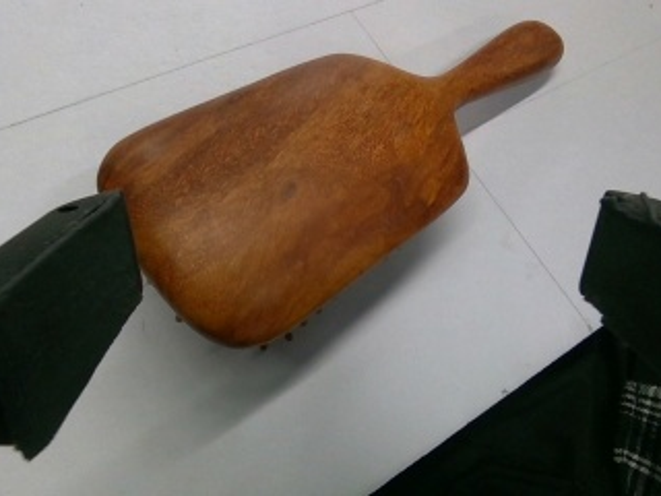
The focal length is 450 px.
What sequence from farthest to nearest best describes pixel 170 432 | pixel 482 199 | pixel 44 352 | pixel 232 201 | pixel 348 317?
1. pixel 482 199
2. pixel 348 317
3. pixel 170 432
4. pixel 232 201
5. pixel 44 352

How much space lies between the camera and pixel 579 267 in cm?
20.2

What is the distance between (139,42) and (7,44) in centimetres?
5.9

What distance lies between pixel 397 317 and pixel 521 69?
5.35 inches

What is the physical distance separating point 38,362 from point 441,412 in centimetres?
14.5

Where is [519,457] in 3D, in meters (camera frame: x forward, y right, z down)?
(0.169, 0.072, 0.080)

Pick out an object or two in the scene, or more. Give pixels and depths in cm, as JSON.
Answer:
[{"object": "hairbrush", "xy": [296, 191], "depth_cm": 14.2}]

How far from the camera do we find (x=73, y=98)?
7.98 inches

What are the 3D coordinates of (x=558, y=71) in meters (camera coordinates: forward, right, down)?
(0.244, 0.125, -0.097)

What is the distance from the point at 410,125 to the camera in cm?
16.8

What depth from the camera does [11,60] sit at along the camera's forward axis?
8.10 inches

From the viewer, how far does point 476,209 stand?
0.206 m

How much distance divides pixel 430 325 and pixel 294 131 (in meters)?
0.094

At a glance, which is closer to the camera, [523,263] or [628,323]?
[628,323]

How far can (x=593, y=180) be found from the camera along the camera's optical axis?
221 millimetres

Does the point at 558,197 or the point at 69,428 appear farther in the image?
the point at 558,197

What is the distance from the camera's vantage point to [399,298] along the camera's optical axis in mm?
186

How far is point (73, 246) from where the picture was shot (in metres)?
0.068
